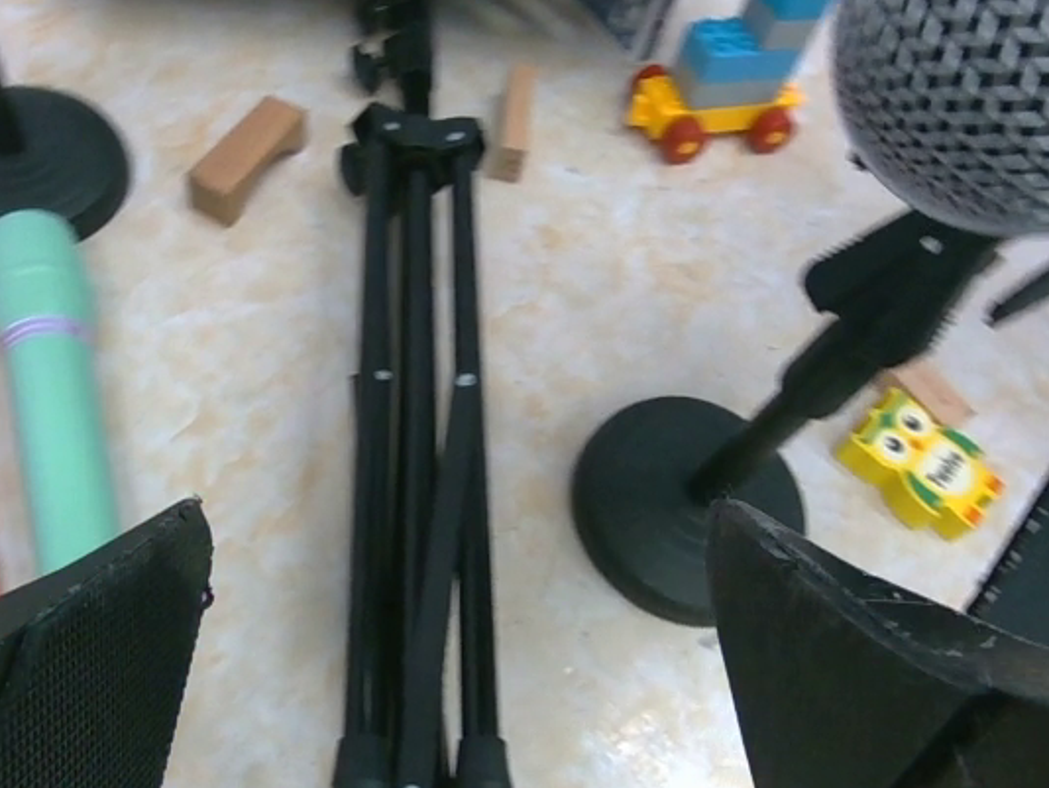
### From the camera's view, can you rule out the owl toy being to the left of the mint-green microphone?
yes

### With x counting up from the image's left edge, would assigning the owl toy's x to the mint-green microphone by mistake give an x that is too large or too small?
too large

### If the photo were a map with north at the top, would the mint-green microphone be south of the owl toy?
no

